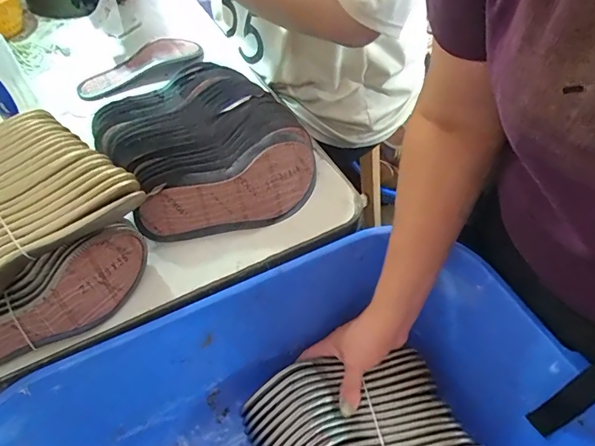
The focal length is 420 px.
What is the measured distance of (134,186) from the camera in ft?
1.290

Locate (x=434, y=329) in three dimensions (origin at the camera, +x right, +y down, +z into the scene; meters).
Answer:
(0.176, 0.139, 0.554)

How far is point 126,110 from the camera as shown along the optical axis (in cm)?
56.5

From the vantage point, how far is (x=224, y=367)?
0.500 m

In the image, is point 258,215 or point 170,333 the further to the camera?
point 258,215

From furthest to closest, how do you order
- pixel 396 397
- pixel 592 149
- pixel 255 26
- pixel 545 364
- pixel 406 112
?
pixel 406 112
pixel 255 26
pixel 396 397
pixel 545 364
pixel 592 149

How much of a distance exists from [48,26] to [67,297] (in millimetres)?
681

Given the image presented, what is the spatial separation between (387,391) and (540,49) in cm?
39.5

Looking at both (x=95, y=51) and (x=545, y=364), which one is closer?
(x=545, y=364)

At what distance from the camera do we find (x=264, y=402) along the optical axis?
47.2cm

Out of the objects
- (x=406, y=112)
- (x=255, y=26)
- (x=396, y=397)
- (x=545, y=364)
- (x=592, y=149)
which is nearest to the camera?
(x=592, y=149)

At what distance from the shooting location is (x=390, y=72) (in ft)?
2.225

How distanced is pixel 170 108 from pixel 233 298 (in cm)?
27.5

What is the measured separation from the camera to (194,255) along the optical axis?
19.61 inches

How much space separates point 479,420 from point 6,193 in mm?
568

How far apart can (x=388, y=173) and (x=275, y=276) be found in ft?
2.814

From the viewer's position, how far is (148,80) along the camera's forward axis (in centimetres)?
68.8

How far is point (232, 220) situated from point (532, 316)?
34.2 cm

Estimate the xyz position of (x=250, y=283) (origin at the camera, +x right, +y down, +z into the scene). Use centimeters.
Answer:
(-5.4, 6.8, 46.7)

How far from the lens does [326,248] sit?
495mm

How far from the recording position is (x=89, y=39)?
77.2 cm

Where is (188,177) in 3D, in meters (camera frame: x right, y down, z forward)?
(-0.126, -0.053, 0.478)
